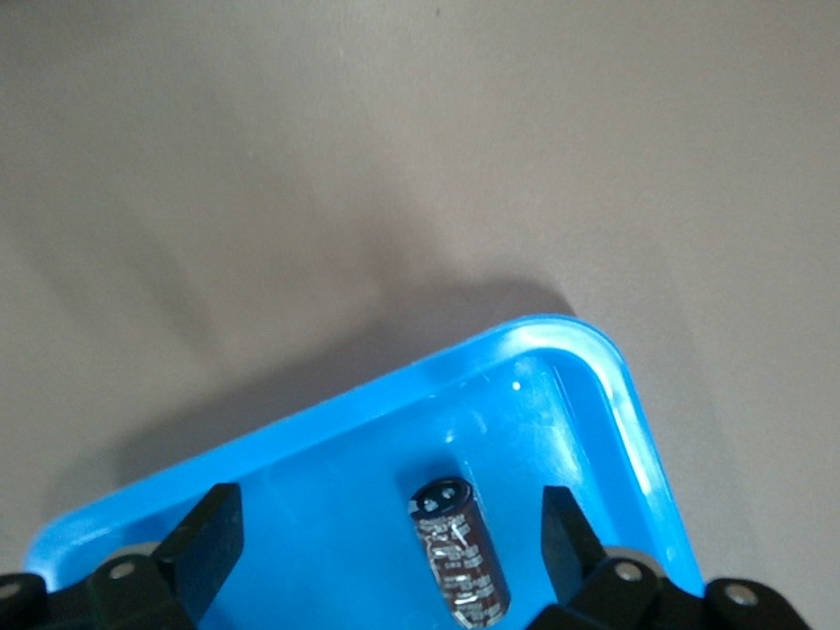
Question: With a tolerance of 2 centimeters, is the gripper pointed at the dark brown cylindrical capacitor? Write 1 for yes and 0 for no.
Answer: 0

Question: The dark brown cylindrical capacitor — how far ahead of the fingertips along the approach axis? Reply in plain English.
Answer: Around 4.3 centimeters forward.

